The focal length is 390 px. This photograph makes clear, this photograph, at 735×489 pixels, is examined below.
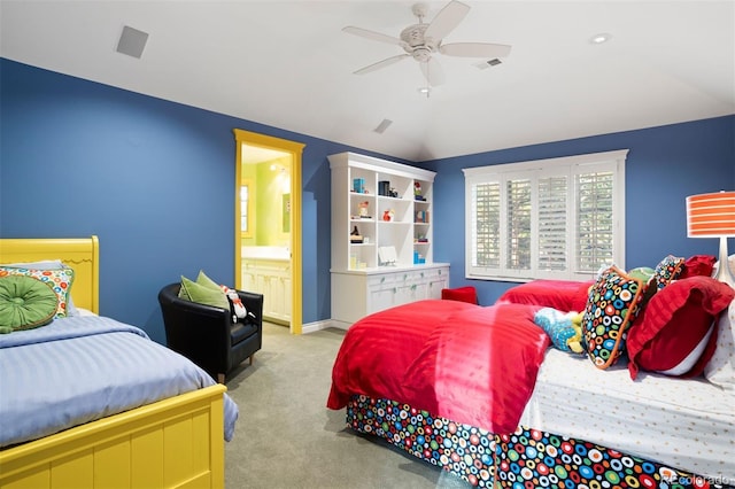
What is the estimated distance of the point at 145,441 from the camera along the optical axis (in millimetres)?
1477

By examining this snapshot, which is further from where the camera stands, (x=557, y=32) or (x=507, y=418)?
(x=557, y=32)

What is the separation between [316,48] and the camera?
11.7ft

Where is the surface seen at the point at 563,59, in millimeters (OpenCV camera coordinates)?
(1950, -1847, 3879)

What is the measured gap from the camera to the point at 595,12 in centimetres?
304

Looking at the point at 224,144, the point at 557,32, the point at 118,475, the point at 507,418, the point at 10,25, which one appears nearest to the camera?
the point at 118,475

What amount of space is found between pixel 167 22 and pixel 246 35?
59 cm

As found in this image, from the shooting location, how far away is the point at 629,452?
1457 mm

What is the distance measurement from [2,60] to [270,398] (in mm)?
3152

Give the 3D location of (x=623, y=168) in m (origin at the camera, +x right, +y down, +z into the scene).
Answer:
(3.13, -0.93, 4.77)

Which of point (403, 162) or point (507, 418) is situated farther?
point (403, 162)

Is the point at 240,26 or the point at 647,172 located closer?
the point at 240,26

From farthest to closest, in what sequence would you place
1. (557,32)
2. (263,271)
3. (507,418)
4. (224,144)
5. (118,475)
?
(263,271) > (224,144) > (557,32) > (507,418) > (118,475)

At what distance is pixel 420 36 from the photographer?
9.04 feet

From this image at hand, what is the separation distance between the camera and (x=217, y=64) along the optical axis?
3514mm

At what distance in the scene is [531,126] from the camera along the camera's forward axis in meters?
5.14

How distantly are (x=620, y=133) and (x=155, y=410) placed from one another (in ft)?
18.1

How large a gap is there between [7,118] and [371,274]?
3627mm

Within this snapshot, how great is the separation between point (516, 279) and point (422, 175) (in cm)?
210

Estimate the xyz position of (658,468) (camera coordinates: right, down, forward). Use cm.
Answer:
(106, 81, 141)

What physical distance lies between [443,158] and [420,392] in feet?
16.1

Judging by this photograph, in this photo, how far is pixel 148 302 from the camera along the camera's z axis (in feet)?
11.7

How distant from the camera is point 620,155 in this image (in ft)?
15.6
